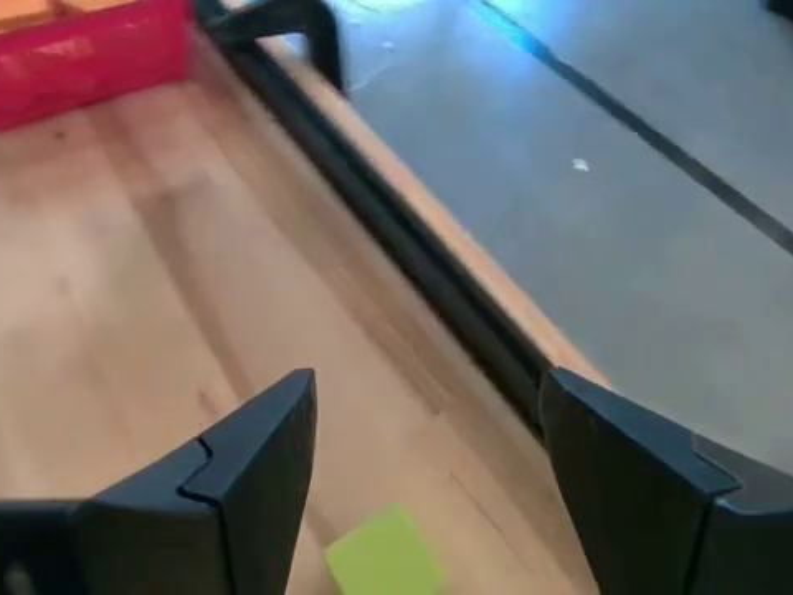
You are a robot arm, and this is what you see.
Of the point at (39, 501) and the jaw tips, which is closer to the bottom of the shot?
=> the point at (39, 501)
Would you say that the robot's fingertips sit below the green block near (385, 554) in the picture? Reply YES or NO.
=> NO
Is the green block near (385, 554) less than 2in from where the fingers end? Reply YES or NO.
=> NO
